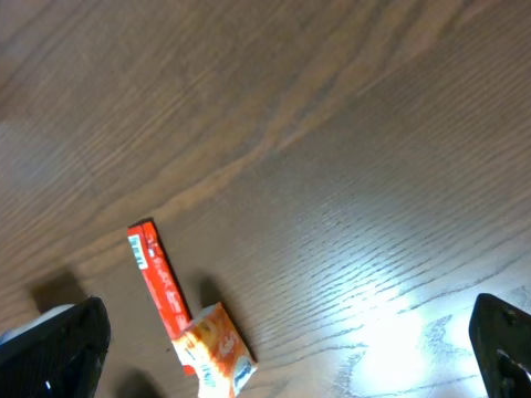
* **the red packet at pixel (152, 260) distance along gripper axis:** 8.3 inches.
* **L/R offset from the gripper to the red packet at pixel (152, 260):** 4.9 inches to the left.
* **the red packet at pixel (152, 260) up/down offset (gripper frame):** 4.8 inches down.
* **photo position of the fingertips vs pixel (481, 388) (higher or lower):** Higher.
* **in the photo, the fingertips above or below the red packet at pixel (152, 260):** Below.
